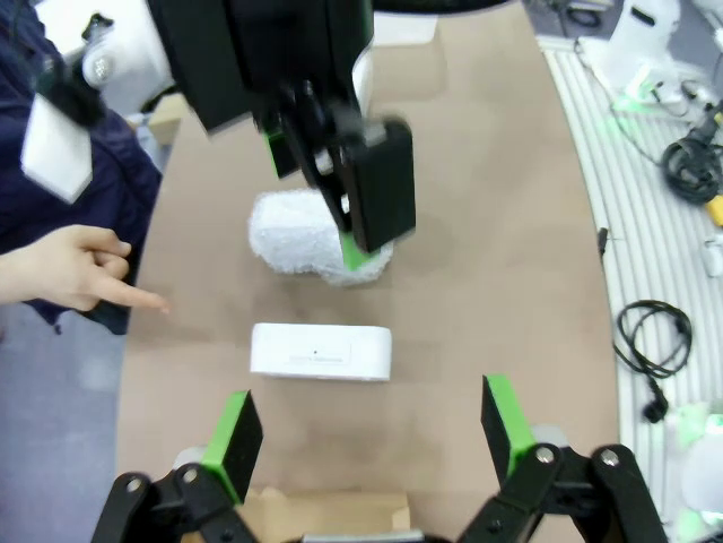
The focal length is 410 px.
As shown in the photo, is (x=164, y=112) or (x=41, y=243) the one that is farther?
(x=164, y=112)

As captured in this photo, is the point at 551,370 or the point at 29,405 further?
the point at 29,405

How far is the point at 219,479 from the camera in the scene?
0.103 metres

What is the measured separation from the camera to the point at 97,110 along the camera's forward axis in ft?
0.390

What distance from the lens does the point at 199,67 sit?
0.389ft

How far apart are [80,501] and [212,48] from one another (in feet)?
6.187

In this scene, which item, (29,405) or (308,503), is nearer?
(308,503)

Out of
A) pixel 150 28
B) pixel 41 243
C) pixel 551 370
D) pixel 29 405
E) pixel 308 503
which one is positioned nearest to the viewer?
pixel 150 28

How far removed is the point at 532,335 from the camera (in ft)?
1.413

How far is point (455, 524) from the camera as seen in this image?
0.368m

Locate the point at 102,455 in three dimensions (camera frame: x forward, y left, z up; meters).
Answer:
(1.301, 1.056, -0.710)

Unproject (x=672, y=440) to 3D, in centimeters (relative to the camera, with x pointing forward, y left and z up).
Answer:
(47.8, -47.9, -25.4)

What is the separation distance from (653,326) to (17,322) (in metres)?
2.428

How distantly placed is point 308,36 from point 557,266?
1.368 ft

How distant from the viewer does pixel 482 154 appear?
51.7 centimetres

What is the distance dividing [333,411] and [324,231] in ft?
0.616

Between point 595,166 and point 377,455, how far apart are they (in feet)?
2.030

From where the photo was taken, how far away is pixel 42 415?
1.368 metres

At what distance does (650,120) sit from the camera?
0.685 meters

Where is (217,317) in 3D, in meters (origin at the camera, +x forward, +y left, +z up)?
(0.466, 0.176, -0.047)

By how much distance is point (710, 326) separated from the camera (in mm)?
535

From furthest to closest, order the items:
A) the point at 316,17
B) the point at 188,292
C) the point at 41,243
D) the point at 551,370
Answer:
the point at 188,292, the point at 551,370, the point at 41,243, the point at 316,17

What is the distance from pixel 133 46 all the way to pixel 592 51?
0.990m
